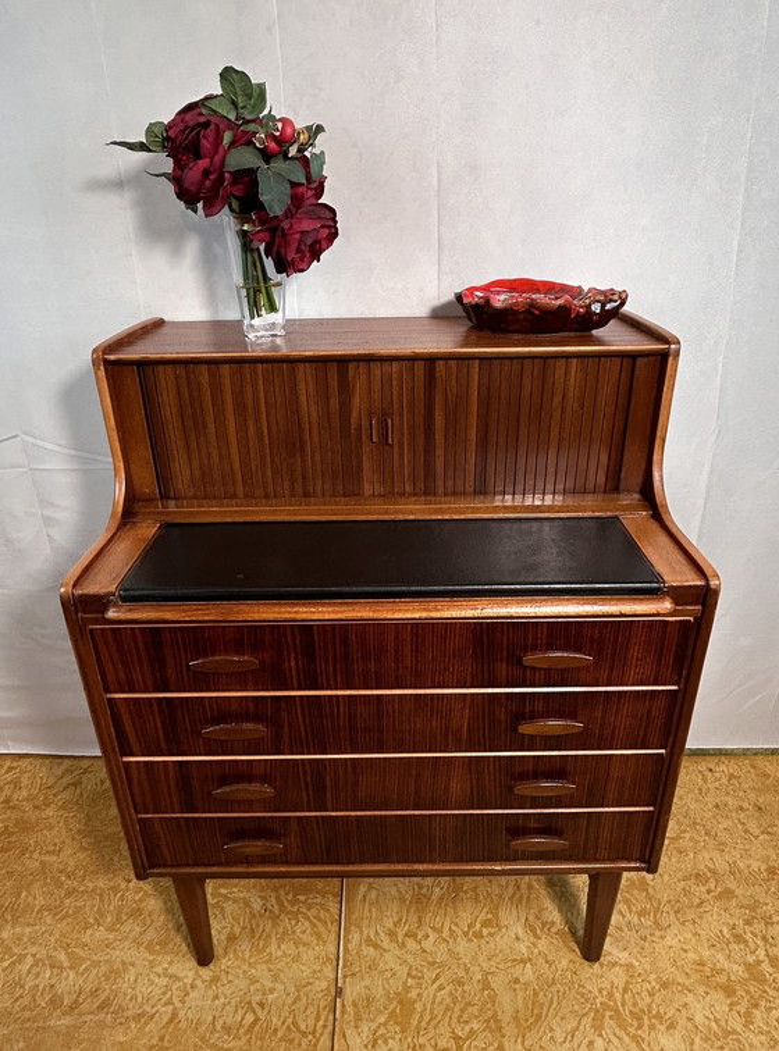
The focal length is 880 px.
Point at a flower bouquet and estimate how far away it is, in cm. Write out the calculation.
Pixel: (249, 188)
Opposite edges: (210, 96), (283, 330)
Span in pixels = √((283 − 210)² + (330 − 96)²) = 245 px
Real span ≈ 33.6 cm
Distance from the camera = focal length × real span / span in pixels = 880 × 33.6 / 245 = 120.7 cm
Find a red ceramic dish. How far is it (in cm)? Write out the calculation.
Pixel: (539, 306)
Opposite edges: (458, 302), (622, 306)
Span in pixels = √((622 − 458)² + (306 − 302)²) = 164 px
Real span ≈ 23.8 cm
Distance from the camera = focal length × real span / span in pixels = 880 × 23.8 / 164 = 127.7 cm
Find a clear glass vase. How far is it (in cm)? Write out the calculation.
Pixel: (255, 282)
Opposite edges: (231, 213), (271, 338)
Span in pixels = √((271 − 231)² + (338 − 213)²) = 131 px
Real span ≈ 19.7 cm
Distance from the camera = focal length × real span / span in pixels = 880 × 19.7 / 131 = 132.3 cm
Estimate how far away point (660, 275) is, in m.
1.477
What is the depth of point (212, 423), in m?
1.297
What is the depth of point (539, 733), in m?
1.214
